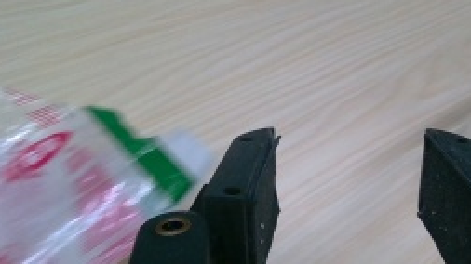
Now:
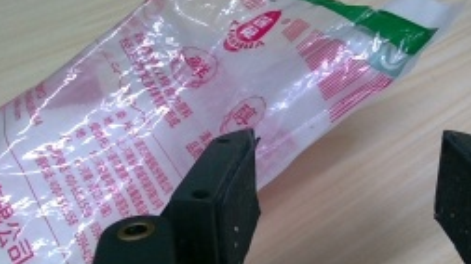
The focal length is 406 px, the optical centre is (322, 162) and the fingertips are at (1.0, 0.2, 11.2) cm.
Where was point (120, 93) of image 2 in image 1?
out of view
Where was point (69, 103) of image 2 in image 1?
out of view
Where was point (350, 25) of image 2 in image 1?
[129, 161]
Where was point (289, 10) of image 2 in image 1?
[79, 133]
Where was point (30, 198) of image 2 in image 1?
out of view
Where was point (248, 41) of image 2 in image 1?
[28, 170]
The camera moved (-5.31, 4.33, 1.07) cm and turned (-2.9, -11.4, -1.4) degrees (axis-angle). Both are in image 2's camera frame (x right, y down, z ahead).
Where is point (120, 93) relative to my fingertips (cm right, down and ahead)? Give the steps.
Same point in image 1: out of view, so can't triangulate
Depth ≈ 15.8 cm
Right of the camera = (x - centre x) · depth / focal length = (120 - 322) · 15.8 / 406 = -7.9 cm
Down from the camera = (y - centre y) · depth / focal length = (93 - 162) · 15.8 / 406 = -2.7 cm
Offset = (right, down, depth) - fingertips = (-7.9, -2.7, 15.8) - (1.0, 0.2, 11.2) = (-8.9, -2.9, 4.6) cm
If I closed now, would that point be between the fingertips? no
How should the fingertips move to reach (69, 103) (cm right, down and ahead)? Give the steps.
Same point in image 1: out of view, so can't triangulate
Depth ≈ 15.3 cm
Right of the camera = (x - centre x) · depth / focal length = (69 - 322) · 15.3 / 406 = -9.5 cm
Down from the camera = (y - centre y) · depth / focal length = (103 - 162) · 15.3 / 406 = -2.2 cm
Offset = (right, down, depth) - fingertips = (-9.5, -2.2, 15.3) - (1.0, 0.2, 11.2) = (-10.5, -2.4, 4.1) cm
If I closed now, would that point be between the fingertips? no
